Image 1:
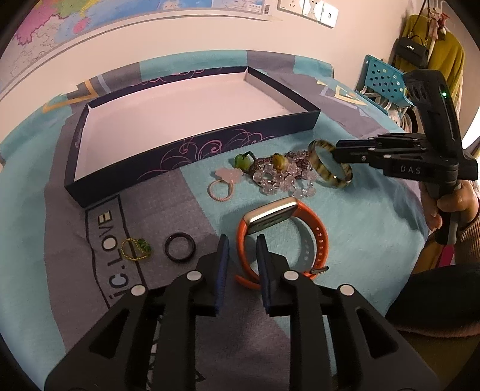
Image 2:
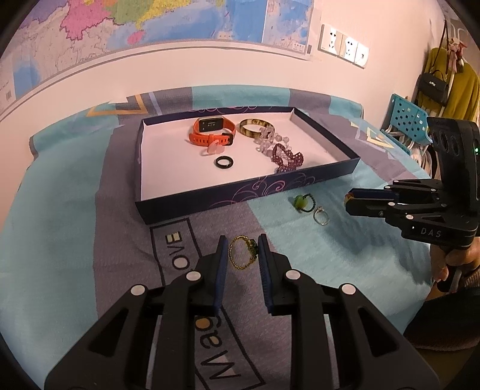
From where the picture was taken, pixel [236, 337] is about 101 mm away.
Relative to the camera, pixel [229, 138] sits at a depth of 252 mm.
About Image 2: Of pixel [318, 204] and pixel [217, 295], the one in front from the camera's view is pixel [217, 295].
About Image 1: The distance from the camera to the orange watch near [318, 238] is 130 mm.
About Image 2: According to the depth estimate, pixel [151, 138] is 258 mm from the camera.
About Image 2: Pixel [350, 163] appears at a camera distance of 230 mm.
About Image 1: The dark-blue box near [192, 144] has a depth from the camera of 152 mm.
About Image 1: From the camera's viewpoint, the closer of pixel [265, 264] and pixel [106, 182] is pixel [265, 264].
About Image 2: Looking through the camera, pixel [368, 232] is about 179 mm away.
